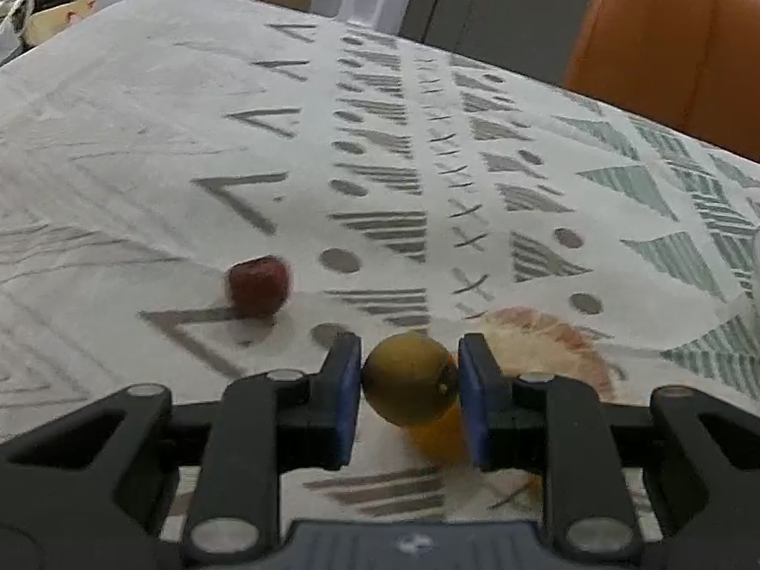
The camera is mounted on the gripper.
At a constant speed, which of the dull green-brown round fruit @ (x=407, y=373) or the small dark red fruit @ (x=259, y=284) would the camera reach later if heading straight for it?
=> the small dark red fruit
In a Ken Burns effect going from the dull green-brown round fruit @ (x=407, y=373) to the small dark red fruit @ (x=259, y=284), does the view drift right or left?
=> left
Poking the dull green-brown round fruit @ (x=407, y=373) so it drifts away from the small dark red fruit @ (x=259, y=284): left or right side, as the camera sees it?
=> left
